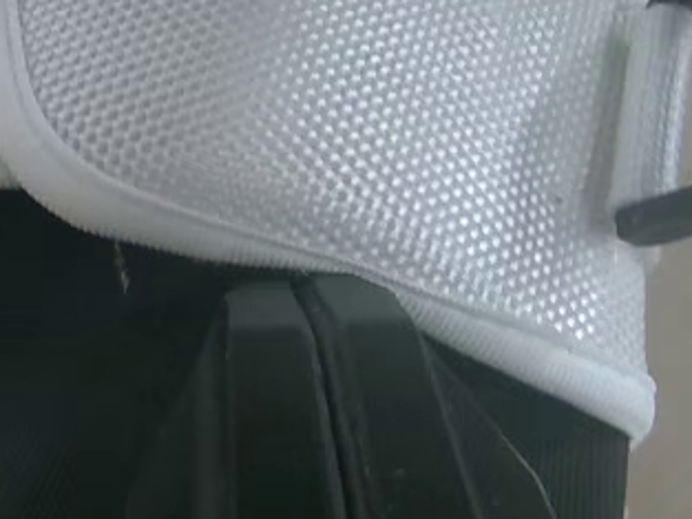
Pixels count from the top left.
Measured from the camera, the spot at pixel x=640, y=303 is 115 millimetres away.
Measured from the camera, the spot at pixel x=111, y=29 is 97 millimetres away.
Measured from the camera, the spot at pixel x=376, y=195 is 96 millimetres away.
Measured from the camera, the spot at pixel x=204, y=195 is 91 millimetres away.
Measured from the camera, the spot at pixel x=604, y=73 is 119 millimetres away.
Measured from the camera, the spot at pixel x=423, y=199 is 100 millimetres away.
